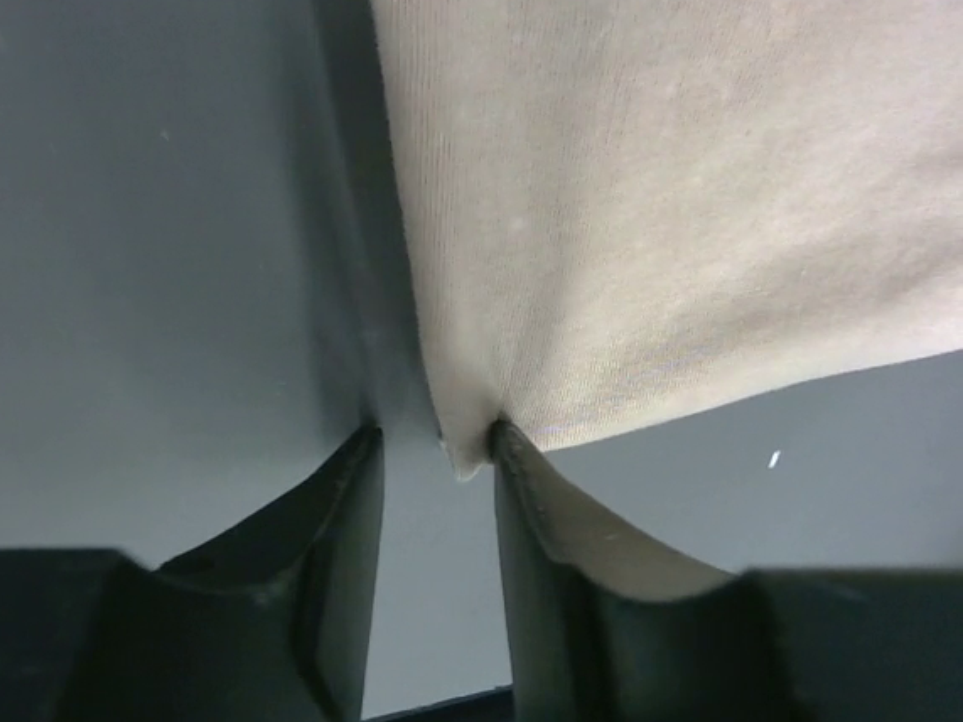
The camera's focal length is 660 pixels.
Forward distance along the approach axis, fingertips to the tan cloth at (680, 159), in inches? 1.0 inches
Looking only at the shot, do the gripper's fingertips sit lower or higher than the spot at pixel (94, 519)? Higher
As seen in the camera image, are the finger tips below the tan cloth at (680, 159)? Yes
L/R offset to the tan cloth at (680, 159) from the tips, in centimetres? Right: 4.5 centimetres
